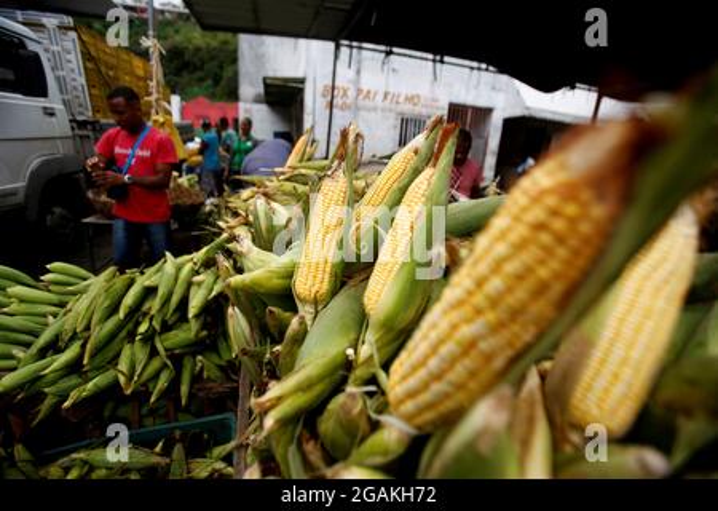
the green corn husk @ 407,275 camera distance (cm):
39.5
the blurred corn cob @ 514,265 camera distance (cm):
27.9
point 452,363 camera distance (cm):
30.4
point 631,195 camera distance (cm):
25.5
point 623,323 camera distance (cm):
31.5
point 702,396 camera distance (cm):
27.5
